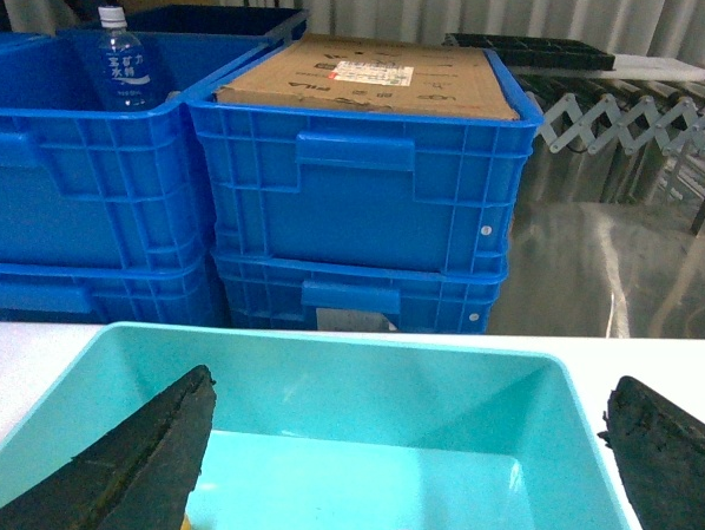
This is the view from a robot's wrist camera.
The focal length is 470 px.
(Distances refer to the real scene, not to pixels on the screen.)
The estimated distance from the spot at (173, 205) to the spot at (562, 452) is 38 centimeters.
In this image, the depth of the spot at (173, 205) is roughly 45 centimeters.
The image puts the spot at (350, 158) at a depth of 42 centimeters.
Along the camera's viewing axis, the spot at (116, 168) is 42 centimeters out.
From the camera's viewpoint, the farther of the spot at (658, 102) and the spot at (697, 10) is the spot at (697, 10).
